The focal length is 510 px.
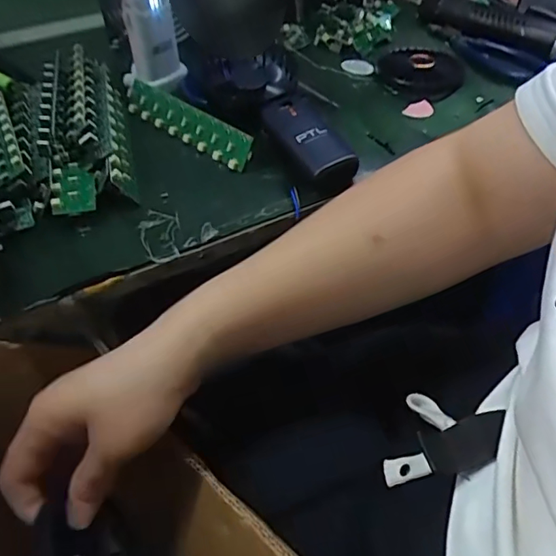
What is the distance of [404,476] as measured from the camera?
1.009 feet

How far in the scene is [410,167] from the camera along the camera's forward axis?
338mm

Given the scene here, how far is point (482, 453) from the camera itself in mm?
270

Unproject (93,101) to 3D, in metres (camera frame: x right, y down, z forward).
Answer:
(-0.158, -0.152, 0.441)

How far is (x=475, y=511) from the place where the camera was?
0.260 meters

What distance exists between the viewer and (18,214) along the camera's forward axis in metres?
0.382

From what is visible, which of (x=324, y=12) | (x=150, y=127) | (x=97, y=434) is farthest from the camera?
(x=324, y=12)

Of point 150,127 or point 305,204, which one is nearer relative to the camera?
point 305,204

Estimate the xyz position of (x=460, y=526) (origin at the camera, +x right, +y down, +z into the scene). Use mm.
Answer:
(93, 127, 262)

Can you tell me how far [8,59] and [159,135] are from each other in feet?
0.589

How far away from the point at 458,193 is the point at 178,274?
0.204m

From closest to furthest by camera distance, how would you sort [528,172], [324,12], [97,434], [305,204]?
[97,434] → [528,172] → [305,204] → [324,12]

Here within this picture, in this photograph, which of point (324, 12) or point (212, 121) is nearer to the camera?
point (212, 121)

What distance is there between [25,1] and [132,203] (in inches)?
26.34

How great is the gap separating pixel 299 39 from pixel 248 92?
176 millimetres

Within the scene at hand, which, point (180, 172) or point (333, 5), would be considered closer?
point (180, 172)

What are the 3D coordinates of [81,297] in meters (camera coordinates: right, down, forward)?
(-0.133, 0.013, 0.348)

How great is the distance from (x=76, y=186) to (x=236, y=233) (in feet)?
0.415

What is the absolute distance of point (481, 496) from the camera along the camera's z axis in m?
0.261

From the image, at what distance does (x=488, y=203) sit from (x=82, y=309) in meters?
0.281

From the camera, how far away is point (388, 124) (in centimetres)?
47.0

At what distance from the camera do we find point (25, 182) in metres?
0.387

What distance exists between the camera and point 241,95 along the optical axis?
1.480 ft
